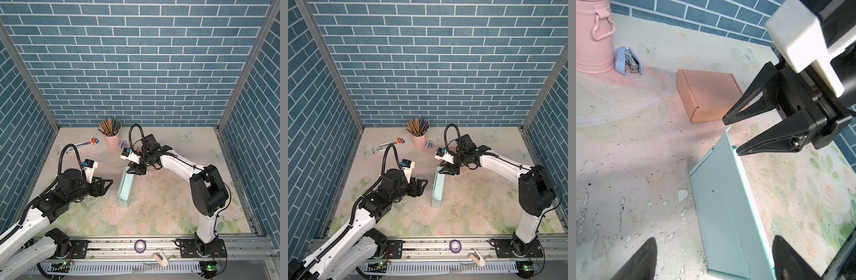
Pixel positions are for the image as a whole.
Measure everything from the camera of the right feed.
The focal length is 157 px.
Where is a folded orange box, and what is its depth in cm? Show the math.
Pixel: (708, 97)
Edges: (706, 121), (710, 71)
Apparent size = sqrt((710 - 706)^2 + (121 - 71)^2) = 50 px
True size: about 12.1 cm
Distance = focal length * true size / apparent size = 157 * 12.1 / 50 = 38.0 cm
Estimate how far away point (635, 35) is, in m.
0.395
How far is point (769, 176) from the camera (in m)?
0.383
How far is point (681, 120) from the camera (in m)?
0.343
